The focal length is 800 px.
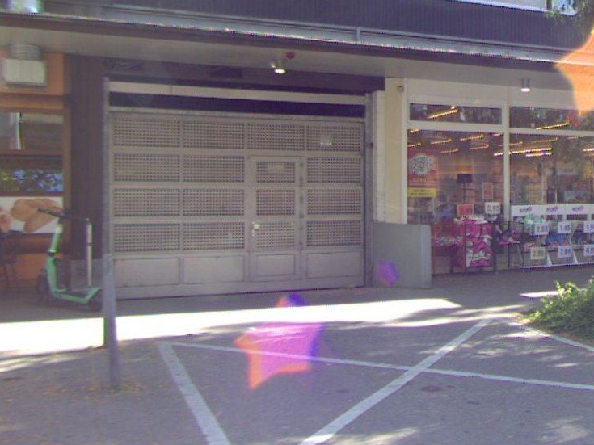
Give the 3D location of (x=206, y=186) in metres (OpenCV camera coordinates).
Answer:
(-1.43, -0.58, 14.01)

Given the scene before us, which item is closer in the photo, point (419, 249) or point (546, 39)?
point (419, 249)

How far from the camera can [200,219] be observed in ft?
45.8

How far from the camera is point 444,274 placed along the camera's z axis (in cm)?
1349

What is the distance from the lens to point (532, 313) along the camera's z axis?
9.24m

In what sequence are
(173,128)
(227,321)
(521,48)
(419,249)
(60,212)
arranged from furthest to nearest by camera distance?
(521,48), (173,128), (419,249), (60,212), (227,321)

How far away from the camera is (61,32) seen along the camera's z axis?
1296 centimetres

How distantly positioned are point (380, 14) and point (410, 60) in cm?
172

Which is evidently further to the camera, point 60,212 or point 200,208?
point 200,208

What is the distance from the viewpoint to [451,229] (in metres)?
14.2

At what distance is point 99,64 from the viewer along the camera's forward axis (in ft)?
43.2

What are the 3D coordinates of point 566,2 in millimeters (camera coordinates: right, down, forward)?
(3174, -2533, 8985)

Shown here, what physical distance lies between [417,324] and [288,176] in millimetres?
5817

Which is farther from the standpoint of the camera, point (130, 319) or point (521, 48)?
point (521, 48)

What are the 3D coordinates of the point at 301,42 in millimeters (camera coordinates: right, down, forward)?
(90, -2540, 11856)

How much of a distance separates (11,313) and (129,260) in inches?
137

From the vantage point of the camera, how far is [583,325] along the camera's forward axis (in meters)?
8.32

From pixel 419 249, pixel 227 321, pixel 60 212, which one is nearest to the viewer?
pixel 227 321

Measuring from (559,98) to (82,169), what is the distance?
8.77m

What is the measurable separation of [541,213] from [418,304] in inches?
232

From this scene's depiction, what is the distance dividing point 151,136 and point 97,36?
2256 mm

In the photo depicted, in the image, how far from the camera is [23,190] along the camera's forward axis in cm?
1273

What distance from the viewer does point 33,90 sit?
1285 centimetres
